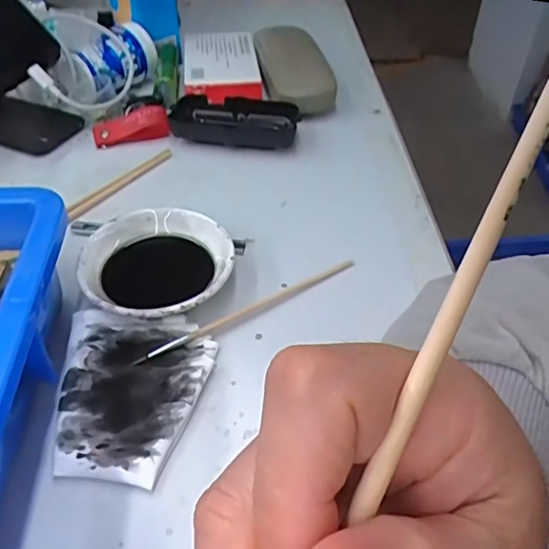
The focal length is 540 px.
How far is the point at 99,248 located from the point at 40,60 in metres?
0.203

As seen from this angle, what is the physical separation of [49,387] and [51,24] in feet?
1.287

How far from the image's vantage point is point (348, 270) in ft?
1.236

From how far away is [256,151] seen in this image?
0.468m

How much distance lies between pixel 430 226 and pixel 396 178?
0.213ft

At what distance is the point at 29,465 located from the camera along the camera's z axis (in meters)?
0.265

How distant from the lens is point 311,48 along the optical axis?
1.732ft

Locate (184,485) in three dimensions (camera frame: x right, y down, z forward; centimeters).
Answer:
(-4.4, 10.2, 26.4)

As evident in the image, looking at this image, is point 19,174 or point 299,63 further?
point 299,63

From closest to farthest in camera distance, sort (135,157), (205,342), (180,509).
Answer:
(180,509)
(205,342)
(135,157)

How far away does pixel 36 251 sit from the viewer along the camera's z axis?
0.277m

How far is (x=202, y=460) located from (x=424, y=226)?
0.240 metres

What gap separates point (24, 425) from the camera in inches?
10.85

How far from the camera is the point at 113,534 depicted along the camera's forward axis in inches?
9.78

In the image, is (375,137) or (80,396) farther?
(375,137)

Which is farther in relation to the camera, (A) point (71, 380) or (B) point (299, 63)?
(B) point (299, 63)

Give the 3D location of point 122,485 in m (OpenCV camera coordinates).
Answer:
(-0.073, 0.101, 0.261)

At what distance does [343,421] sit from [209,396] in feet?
0.722

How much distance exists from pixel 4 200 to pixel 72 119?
0.222 m

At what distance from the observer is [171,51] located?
54.9 cm

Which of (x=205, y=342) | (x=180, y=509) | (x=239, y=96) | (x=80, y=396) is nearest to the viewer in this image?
(x=180, y=509)

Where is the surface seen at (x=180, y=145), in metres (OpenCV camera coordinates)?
(-0.081, -0.111, 0.468)

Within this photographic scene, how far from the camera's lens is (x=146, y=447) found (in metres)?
0.268
